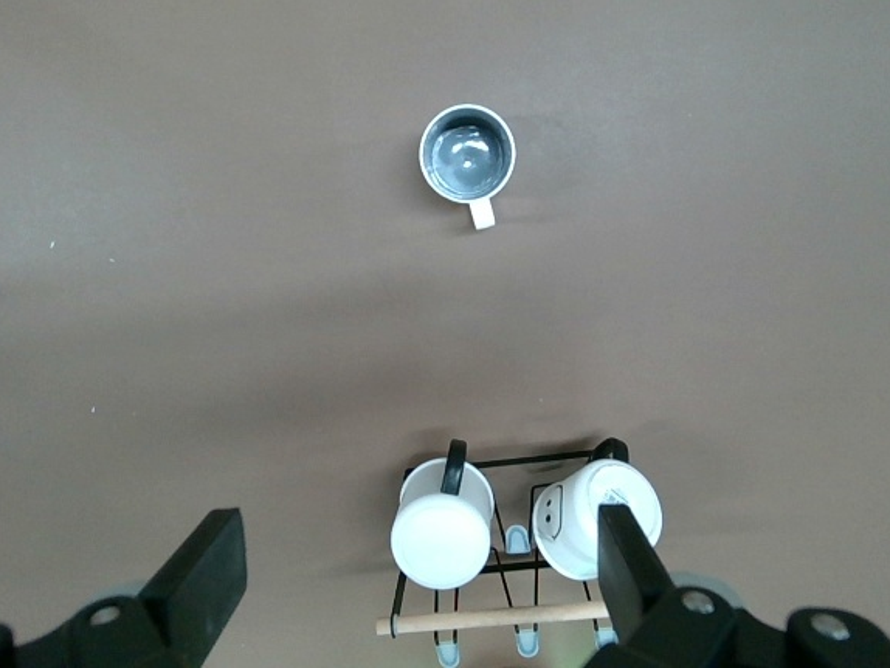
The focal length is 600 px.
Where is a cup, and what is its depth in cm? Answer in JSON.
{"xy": [465, 144], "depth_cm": 56.7}
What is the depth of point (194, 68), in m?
0.581
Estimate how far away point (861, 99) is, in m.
0.575
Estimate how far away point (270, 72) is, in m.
0.581
